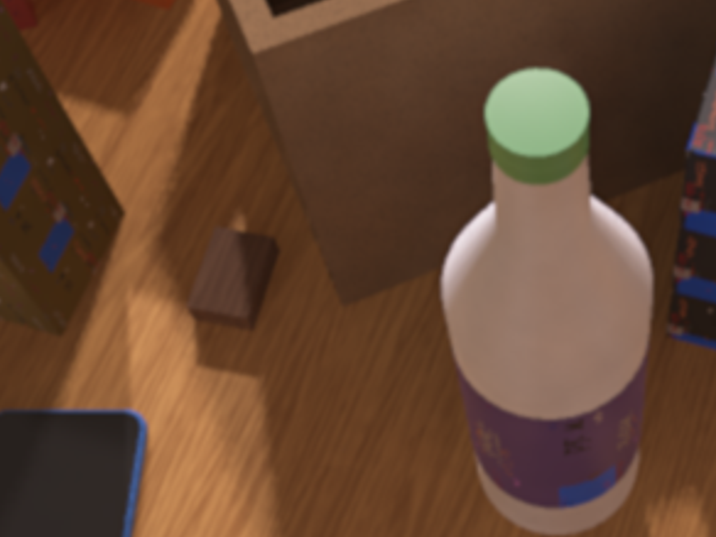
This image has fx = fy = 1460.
the bottle at (550, 319) camera depth = 48.6 cm
deeper object, pixel (540, 361) vs pixel (28, 322) = pixel (28, 322)
greater camera distance (pixel (511, 170), pixel (268, 486)) = pixel (268, 486)
pixel (15, 15)-pixel (422, 69) closer to camera = pixel (422, 69)
pixel (317, 18) observed depth = 54.6 cm
real distance pixel (540, 361) to the bottle at (550, 319) = 2.0 cm
